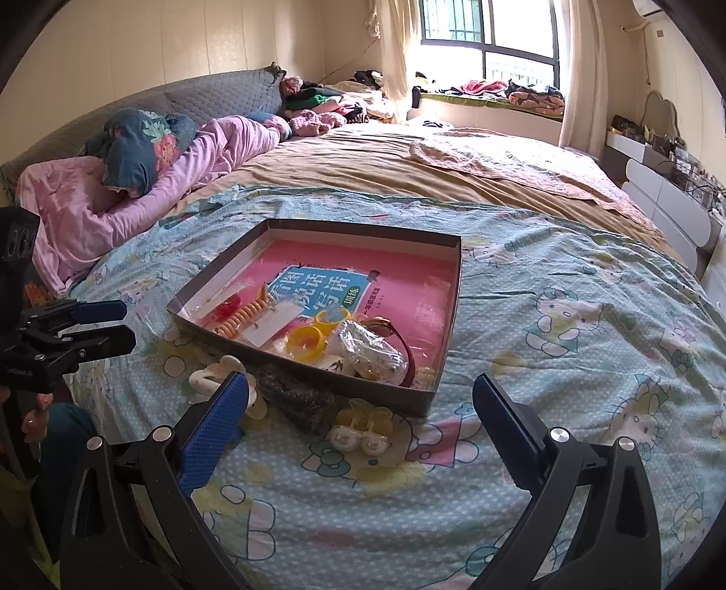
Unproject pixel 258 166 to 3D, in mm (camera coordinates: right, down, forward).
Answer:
(-388, -504, 925)

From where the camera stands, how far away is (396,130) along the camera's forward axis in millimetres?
1293

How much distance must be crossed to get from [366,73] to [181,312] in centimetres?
288.5

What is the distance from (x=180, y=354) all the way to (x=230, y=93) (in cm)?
197.1

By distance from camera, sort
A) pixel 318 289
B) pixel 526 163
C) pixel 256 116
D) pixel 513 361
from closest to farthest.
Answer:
pixel 513 361, pixel 318 289, pixel 526 163, pixel 256 116

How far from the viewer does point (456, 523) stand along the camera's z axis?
0.13m

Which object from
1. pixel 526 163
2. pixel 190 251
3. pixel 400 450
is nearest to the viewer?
pixel 400 450

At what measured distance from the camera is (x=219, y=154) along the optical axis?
88.1 cm

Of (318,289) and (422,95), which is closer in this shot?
(318,289)

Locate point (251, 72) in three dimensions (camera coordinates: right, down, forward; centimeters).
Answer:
(-84.6, -175.0, 150.0)

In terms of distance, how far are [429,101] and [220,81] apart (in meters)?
1.96

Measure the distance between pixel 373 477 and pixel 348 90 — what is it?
2657mm

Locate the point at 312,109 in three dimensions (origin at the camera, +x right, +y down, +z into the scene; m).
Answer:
(-0.361, -1.443, 1.745)

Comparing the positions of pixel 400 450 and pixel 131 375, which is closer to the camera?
pixel 400 450

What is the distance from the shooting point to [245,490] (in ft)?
0.52

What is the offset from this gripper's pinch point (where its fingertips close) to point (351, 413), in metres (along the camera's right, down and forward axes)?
(-0.007, 0.048, 0.064)

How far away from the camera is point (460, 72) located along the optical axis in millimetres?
2175

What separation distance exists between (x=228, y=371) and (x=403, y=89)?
2.71 meters

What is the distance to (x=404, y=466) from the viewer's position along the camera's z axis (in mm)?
173

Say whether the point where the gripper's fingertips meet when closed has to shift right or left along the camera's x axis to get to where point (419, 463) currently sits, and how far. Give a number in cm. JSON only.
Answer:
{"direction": "right", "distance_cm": 4.1}

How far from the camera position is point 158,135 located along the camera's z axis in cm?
53.6

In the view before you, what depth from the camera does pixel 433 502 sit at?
0.487ft

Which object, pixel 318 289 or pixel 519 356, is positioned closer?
pixel 519 356

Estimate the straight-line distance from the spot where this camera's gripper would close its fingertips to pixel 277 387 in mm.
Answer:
105

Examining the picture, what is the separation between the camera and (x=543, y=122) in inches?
70.31

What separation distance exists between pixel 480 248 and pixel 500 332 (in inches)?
6.42

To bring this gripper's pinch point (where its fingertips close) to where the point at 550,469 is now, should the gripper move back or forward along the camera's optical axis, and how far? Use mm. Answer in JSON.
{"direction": "back", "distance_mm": 79}
